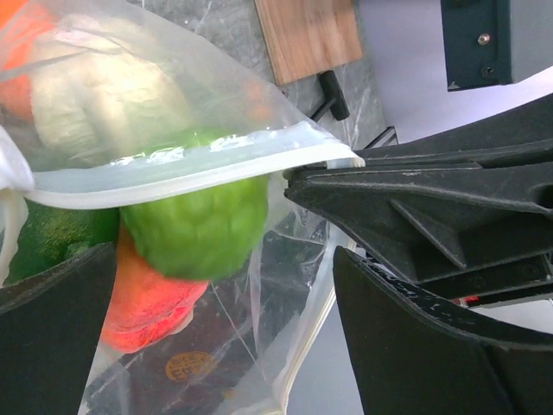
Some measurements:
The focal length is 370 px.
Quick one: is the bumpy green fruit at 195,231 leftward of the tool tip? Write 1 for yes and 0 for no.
1

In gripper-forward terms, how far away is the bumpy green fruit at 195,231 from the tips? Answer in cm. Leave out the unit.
0.9

